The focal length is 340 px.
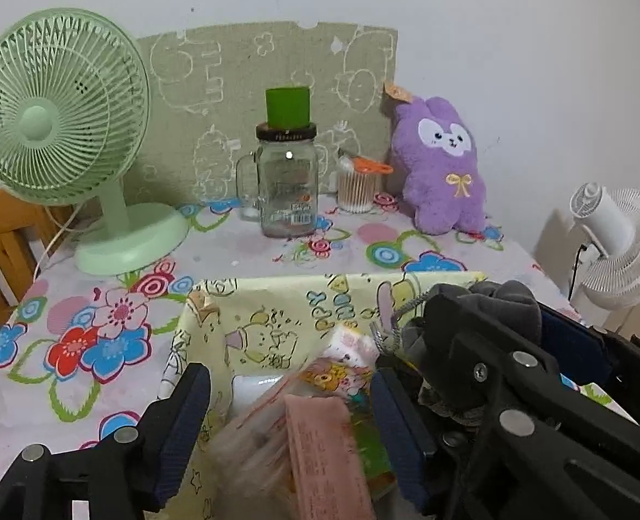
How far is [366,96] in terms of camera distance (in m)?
0.47

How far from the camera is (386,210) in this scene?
50.3 cm

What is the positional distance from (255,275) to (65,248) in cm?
32.1

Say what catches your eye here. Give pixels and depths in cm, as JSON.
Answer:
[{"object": "green desk fan", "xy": [61, 120], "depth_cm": 21.2}, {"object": "cotton-swab cup", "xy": [357, 183], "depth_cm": 46.5}, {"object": "purple plush bunny", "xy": [441, 158], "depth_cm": 42.7}, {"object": "green cap", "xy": [288, 108], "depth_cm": 34.8}]

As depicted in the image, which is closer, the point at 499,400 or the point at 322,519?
the point at 499,400

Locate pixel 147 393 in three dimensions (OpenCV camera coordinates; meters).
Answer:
(-0.136, 0.106, 0.226)

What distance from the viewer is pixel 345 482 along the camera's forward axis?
143 millimetres

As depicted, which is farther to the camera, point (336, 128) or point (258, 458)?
point (336, 128)

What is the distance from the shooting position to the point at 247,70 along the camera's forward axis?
0.42 metres

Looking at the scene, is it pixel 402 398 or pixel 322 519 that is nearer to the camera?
pixel 402 398

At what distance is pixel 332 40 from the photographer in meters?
0.42

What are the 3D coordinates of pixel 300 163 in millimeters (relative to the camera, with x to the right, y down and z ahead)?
(-21, -111, 375)

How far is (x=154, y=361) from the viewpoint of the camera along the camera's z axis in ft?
0.83

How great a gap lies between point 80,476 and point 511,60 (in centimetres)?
71.1

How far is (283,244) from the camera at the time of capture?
413 millimetres

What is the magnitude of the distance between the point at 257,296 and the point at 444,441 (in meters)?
0.14

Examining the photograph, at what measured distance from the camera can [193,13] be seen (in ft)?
1.17
